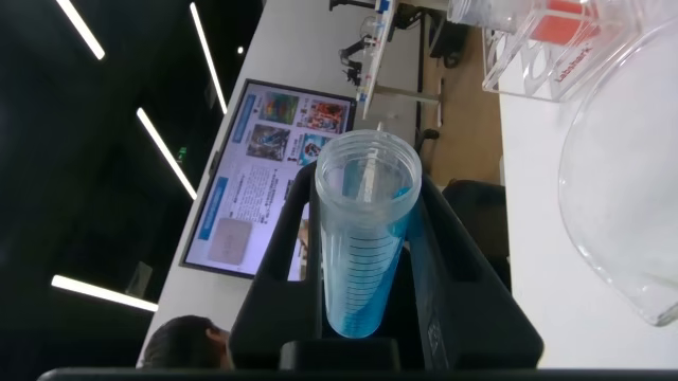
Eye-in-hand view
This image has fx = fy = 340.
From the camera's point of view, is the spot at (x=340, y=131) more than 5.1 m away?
Nope.
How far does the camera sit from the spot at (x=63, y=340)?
Approximately 3.63 m.
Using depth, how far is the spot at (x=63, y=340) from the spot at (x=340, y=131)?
Approximately 3.69 m.
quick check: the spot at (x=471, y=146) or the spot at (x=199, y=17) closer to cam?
The spot at (x=471, y=146).
